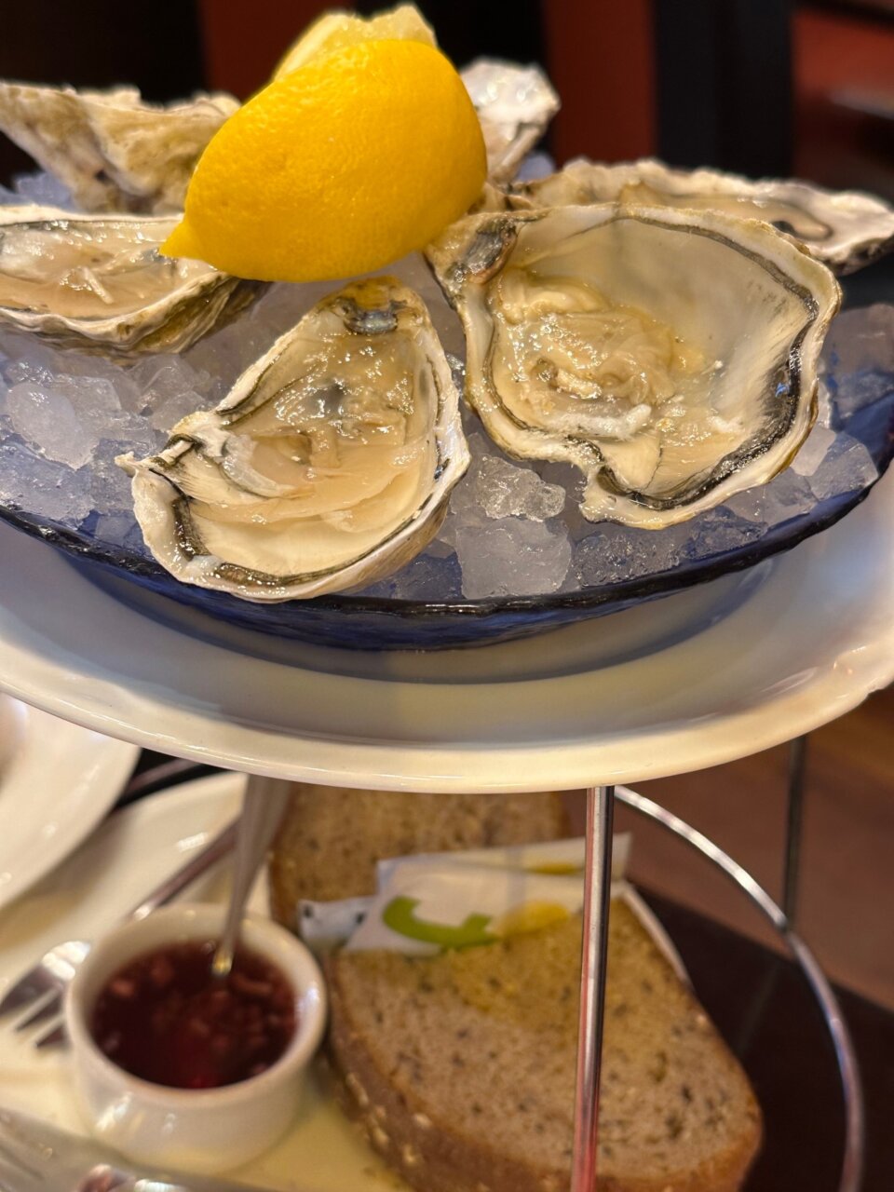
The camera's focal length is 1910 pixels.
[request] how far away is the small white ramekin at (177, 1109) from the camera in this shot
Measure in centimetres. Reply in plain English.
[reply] Along the camera's viewing axis, the small white ramekin at (177, 1109) is 46.6cm out.
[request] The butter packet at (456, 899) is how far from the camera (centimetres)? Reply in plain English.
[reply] The range from the camera to the butter packet at (456, 899) is 51.1cm.
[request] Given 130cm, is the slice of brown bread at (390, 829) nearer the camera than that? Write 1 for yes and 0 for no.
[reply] 1
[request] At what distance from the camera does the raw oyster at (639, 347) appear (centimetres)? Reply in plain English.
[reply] The camera sees the raw oyster at (639, 347) at a depth of 40.3cm.
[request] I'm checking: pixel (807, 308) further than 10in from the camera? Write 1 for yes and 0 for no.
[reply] 1
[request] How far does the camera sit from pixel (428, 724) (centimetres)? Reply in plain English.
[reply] The camera is separated from pixel (428, 724) by 38.0cm.
